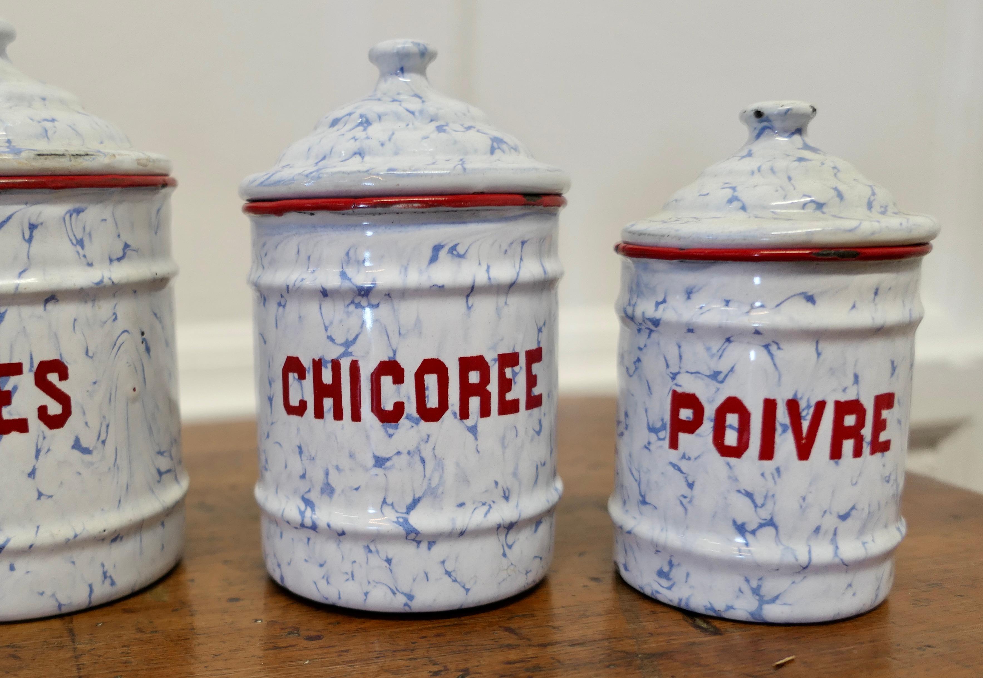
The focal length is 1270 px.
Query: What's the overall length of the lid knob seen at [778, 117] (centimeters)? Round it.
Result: approx. 2 cm
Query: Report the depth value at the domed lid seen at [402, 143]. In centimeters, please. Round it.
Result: approx. 34 cm
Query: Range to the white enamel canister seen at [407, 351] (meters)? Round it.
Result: approx. 0.34 m
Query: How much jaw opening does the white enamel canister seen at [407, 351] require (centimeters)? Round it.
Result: approx. 8 cm
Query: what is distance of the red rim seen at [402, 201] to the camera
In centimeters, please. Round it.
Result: approx. 33 cm
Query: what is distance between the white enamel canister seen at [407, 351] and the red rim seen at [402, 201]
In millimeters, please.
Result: approx. 39 mm
